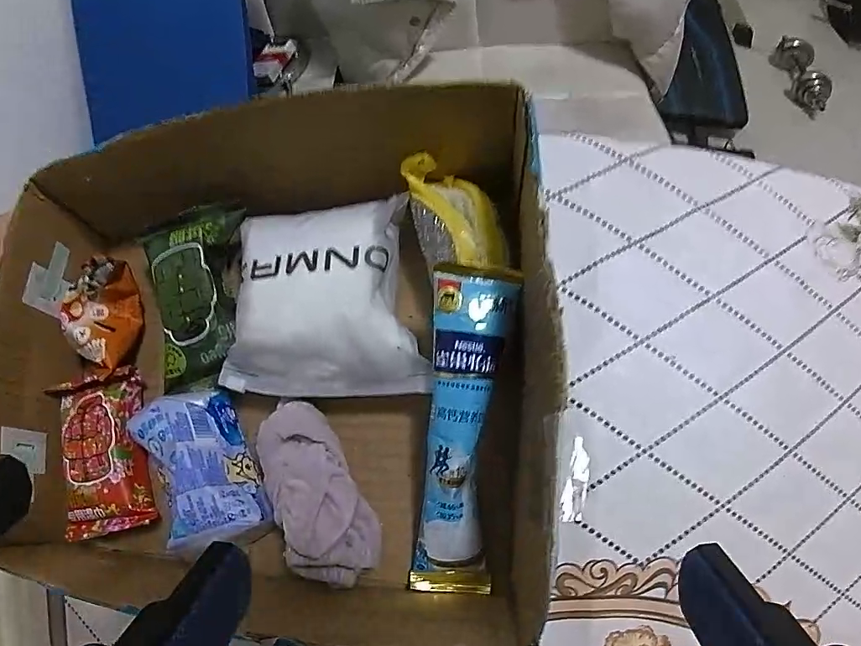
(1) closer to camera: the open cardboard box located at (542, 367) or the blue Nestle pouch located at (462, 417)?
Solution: The open cardboard box is closer.
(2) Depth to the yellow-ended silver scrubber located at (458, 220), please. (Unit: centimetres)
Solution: The camera is 25.9 centimetres from the yellow-ended silver scrubber located at (458, 220).
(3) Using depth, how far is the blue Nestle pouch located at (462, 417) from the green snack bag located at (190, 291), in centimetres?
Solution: About 17.9 centimetres, straight-line.
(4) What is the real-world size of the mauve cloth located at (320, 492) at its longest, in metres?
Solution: It's 0.104 metres long.
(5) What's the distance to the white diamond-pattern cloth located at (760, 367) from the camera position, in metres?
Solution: Depth: 0.300 metres.
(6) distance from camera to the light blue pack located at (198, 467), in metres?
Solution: 0.257 metres.
